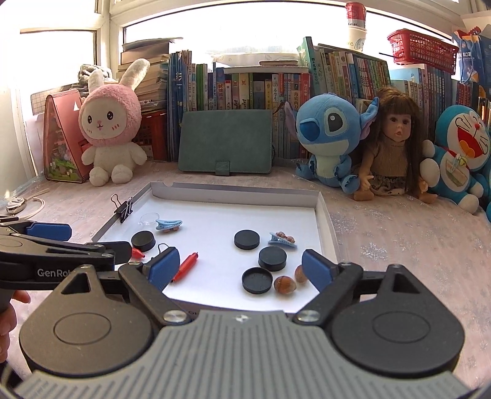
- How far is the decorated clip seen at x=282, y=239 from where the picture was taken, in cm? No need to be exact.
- 29 cm
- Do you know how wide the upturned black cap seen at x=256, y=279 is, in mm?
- 34 mm
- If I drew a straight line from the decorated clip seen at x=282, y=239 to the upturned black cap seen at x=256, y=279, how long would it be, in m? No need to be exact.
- 0.07 m
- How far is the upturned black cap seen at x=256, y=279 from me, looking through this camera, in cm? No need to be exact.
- 24 cm
